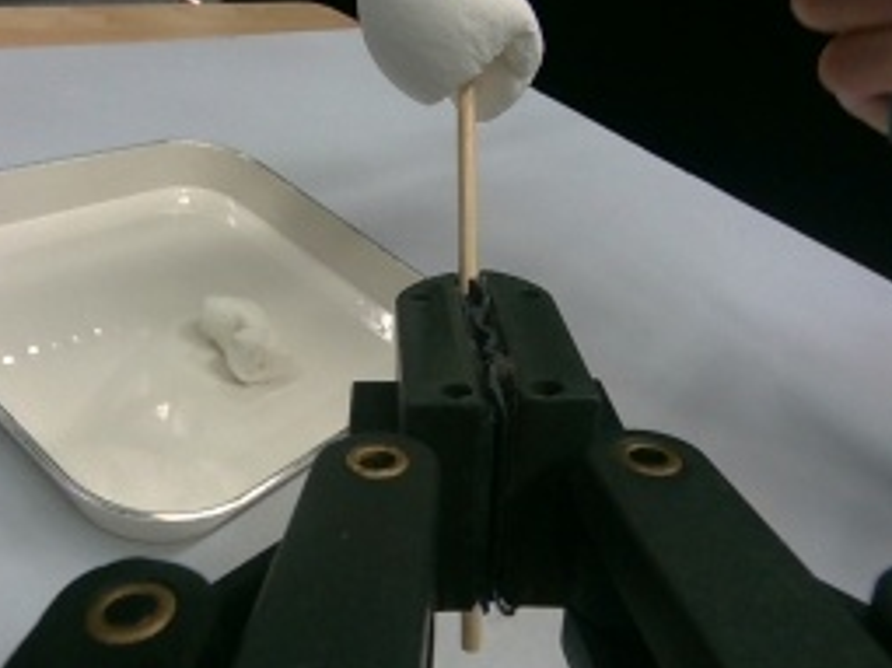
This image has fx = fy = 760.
what length is the marshmallow located at <232, 323>
(in meters)
=> 0.034 m
